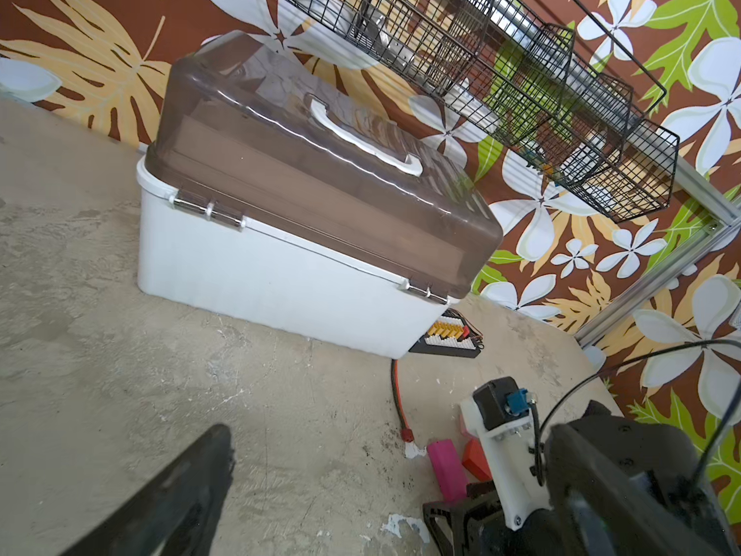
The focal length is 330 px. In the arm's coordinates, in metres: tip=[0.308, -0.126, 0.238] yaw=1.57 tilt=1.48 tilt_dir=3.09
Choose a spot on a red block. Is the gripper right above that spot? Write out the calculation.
Red block: pixel (475, 468)
Spot straight below the gripper: below the picture
Gap right in the picture ~ 0.244 m
Gap up in the picture ~ 0.144 m
Picture right, in the arm's axes = (cos(yaw), sin(yaw)) = (cos(1.57), sin(1.57)) = (0.001, 1.000)
Picture up, in the arm's axes = (-sin(yaw), cos(yaw)) = (-1.000, 0.001)
Move = gap right * picture right + gap up * picture up = 0.244 * (0.001, 1.000) + 0.144 * (-1.000, 0.001) = (-0.144, 0.244) m
Target = tip + move = (0.308, -0.126) + (-0.144, 0.244) = (0.164, 0.118) m
Length of the move = sqrt((-0.144)**2 + 0.244**2) = 0.283 m
Lined up (within 0.02 m)? 0.283 >= 0.02, so no
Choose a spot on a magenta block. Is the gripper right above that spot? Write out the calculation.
Magenta block: pixel (442, 452)
Spot straight below the gripper: below the picture
Gap right in the picture ~ 0.194 m
Gap up in the picture ~ 0.146 m
Picture right, in the arm's axes = (cos(yaw), sin(yaw)) = (cos(1.57), sin(1.57)) = (0.001, 1.000)
Picture up, in the arm's axes = (-sin(yaw), cos(yaw)) = (-1.000, 0.001)
Move = gap right * picture right + gap up * picture up = 0.194 * (0.001, 1.000) + 0.146 * (-1.000, 0.001) = (-0.146, 0.194) m
Target = tip + move = (0.308, -0.126) + (-0.146, 0.194) = (0.162, 0.068) m
Length of the move = sqrt((-0.146)**2 + 0.194**2) = 0.243 m
Lined up (within 0.02 m)? 0.243 >= 0.02, so no
